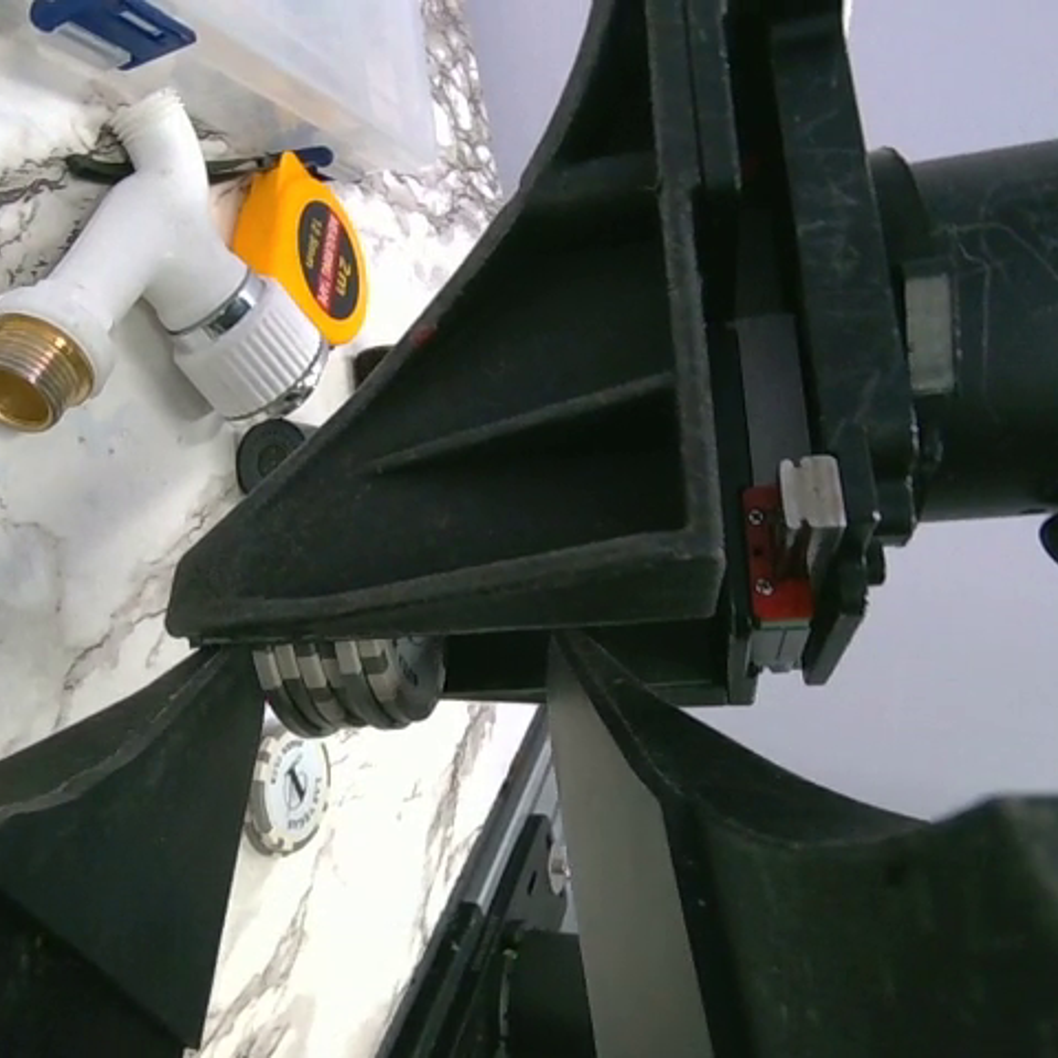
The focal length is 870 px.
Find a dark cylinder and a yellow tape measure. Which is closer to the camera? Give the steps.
Dark cylinder: pixel (1037, 419), depth ≈ 11.4 cm
Yellow tape measure: pixel (296, 236), depth ≈ 27.8 cm
Comparison: 11.4 < 27.8
Answer: dark cylinder
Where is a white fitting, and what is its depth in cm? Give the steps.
Location: (150, 243)
Edge pixels: (95, 217), (311, 365)
Apparent size = √((311 − 95)² + (365 − 217)²) = 262 px
True size ≈ 6.5 cm
Depth = focal length × true size ÷ apparent size = 870 × 6.5 ÷ 262 = 21.6 cm
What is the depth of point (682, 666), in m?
0.154
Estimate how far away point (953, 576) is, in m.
0.568
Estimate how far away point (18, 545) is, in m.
0.196
